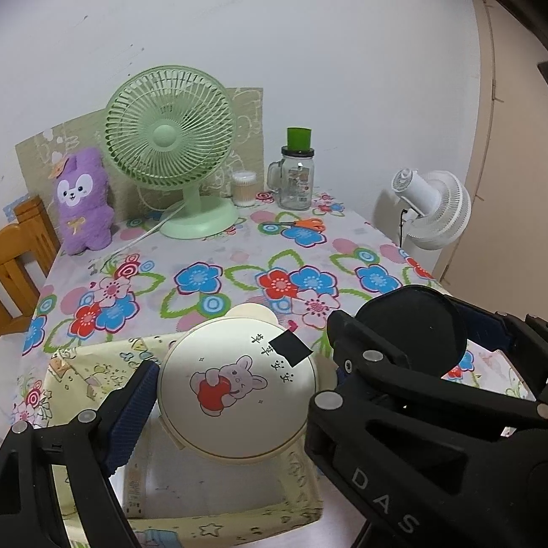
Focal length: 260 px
Numbering them 1 and 2 from the right in this photo, which gets number 1, the green desk fan or the purple plush? The green desk fan
Would a block dropped immediately to the image-left of the green desk fan crowd the space between the green desk fan and the purple plush? Yes
